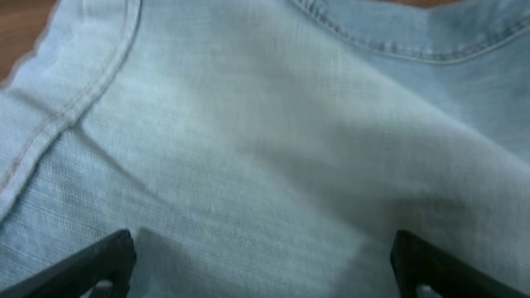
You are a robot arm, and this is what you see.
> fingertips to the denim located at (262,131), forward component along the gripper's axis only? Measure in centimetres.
5 cm
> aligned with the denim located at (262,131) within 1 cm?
No
